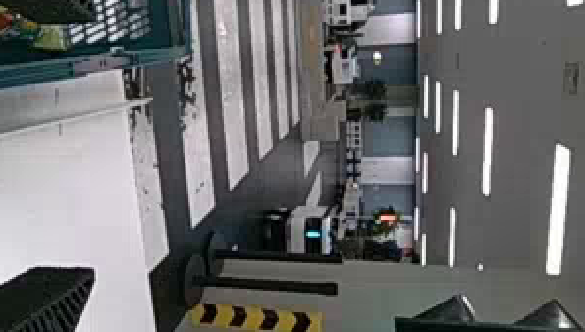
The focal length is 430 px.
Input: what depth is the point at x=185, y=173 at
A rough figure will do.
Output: It's about 252 cm away.
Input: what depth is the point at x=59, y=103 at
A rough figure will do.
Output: It's about 48 cm away.
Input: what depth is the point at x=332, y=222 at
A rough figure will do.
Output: It's about 437 cm away.
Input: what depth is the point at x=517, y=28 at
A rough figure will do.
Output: It's about 489 cm away.
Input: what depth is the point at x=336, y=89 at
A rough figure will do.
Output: It's about 980 cm away.
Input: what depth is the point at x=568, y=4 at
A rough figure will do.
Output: It's about 365 cm away.
